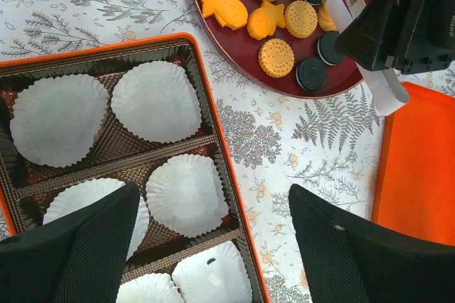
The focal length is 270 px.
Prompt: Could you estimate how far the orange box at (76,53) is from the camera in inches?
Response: 9.2 inches.

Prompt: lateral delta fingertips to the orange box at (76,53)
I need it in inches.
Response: Left: 4.8 inches.

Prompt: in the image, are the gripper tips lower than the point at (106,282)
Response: No.

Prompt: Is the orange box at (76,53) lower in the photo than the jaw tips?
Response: No.

